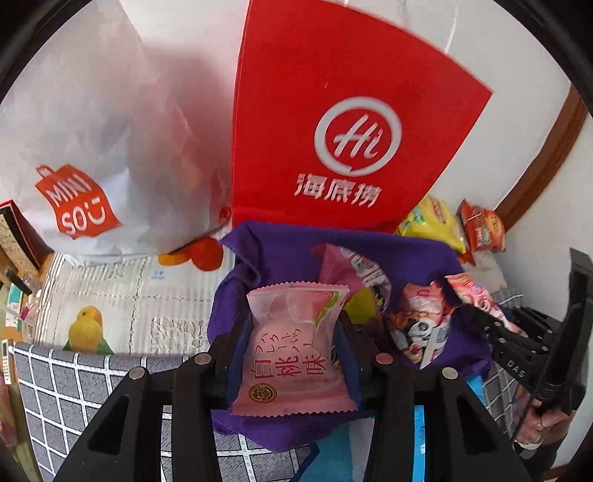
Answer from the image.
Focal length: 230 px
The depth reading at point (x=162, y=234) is 21.0 cm.
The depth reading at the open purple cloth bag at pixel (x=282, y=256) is 27.1 cm.
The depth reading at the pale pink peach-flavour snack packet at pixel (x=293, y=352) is 10.0 cm.
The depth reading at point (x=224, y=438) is 14.7 cm.
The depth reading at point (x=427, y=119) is 15.4 cm.
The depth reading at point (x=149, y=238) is 20.1 cm.
